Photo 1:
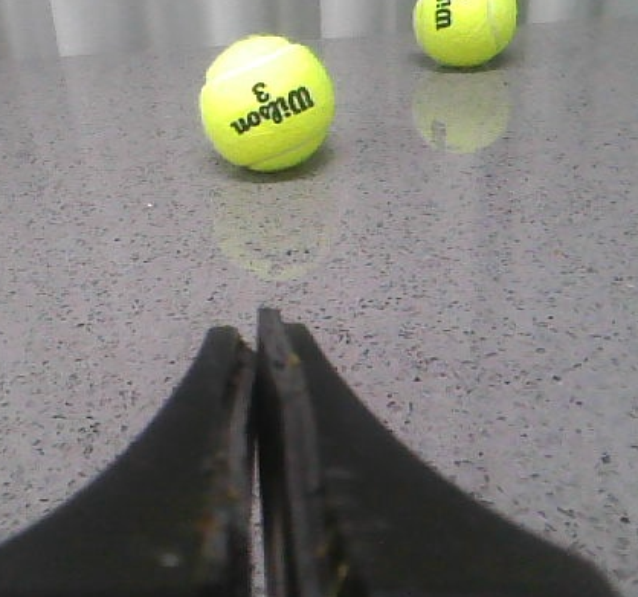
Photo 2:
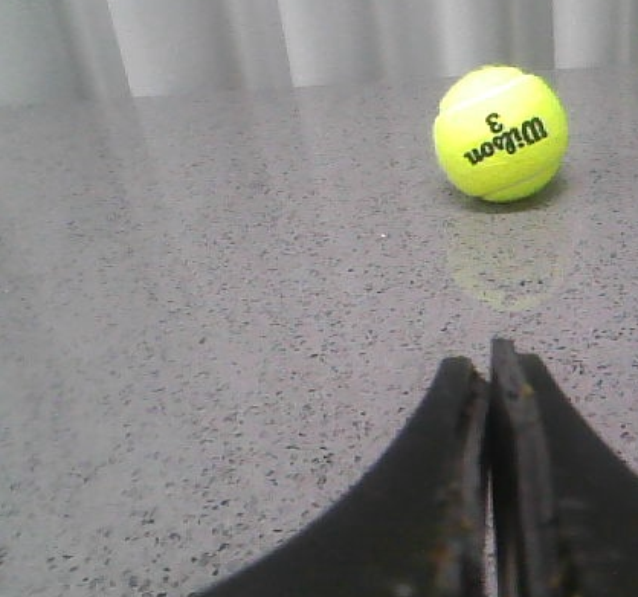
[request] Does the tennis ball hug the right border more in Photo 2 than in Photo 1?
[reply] yes
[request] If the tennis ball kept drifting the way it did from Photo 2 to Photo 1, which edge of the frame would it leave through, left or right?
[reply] left
